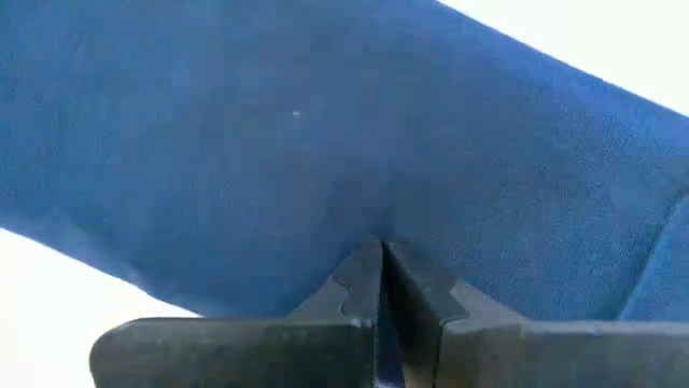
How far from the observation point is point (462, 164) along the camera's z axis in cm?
9.6

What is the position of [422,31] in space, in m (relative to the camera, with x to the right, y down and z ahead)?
(0.020, -0.046, 0.095)

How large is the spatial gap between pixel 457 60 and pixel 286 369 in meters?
0.09

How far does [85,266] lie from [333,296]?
95mm

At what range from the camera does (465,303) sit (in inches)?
2.58

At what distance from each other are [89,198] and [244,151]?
0.157 feet

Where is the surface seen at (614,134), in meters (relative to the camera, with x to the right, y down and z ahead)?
(0.072, -0.018, 0.093)

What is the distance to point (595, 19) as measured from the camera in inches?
3.77

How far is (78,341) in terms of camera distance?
115 mm

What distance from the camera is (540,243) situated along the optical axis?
0.10 m

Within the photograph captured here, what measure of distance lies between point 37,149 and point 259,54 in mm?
71

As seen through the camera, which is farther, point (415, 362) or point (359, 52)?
point (359, 52)

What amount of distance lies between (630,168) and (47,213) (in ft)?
0.55

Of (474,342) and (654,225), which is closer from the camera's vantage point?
(474,342)

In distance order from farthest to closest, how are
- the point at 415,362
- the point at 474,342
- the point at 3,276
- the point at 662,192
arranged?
the point at 3,276, the point at 662,192, the point at 415,362, the point at 474,342

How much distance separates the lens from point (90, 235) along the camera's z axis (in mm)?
101

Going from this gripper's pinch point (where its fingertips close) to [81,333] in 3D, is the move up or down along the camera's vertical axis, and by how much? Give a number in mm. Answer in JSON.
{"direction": "down", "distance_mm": 26}

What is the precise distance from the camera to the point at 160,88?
9.8 cm

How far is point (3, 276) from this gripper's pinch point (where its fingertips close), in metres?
0.12

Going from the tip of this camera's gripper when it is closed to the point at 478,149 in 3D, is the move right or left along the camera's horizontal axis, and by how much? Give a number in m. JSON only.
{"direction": "right", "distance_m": 0.026}

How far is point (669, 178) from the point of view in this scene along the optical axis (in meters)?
0.09

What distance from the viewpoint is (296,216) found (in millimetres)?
98

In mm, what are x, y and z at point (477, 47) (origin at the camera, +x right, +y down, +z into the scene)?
(35, -41, 94)

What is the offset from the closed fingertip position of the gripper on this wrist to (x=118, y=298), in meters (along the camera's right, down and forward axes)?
(-0.085, 0.013, 0.003)

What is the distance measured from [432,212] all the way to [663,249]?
0.211 feet

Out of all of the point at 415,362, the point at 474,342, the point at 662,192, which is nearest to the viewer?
the point at 474,342
